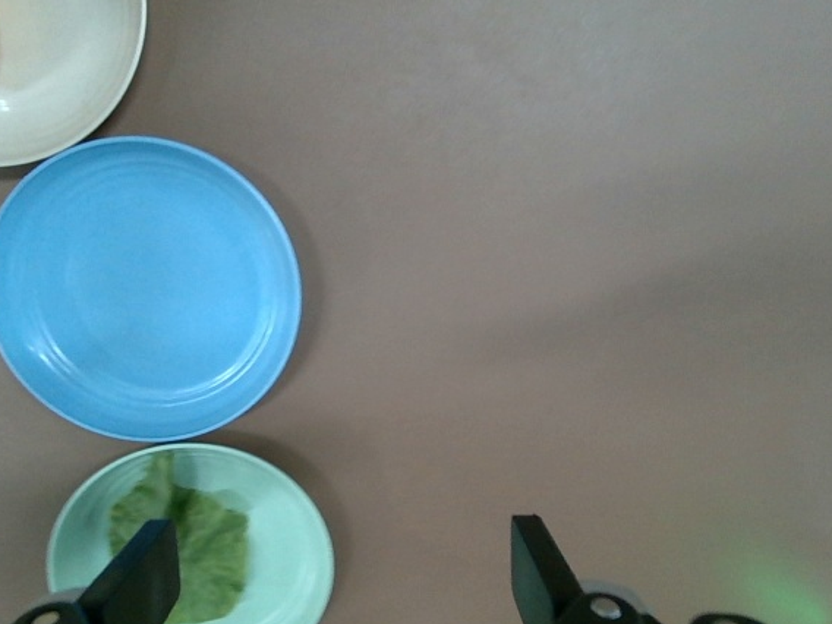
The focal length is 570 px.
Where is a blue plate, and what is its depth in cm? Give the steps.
Pixel: (142, 283)
Edges: (28, 175), (255, 402)
Apparent span = sqrt((255 - 28)^2 + (402 - 175)^2) = 321 px
Actual span: about 19.6 cm
Depth = focal length * actual span / apparent span = 570 * 19.6 / 321 = 34.8 cm
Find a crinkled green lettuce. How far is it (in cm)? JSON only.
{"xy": [211, 529], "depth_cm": 41.2}
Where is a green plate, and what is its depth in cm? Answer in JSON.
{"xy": [283, 602], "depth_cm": 42.9}
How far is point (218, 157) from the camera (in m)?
0.37
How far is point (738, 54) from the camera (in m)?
0.39
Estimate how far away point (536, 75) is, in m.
0.38
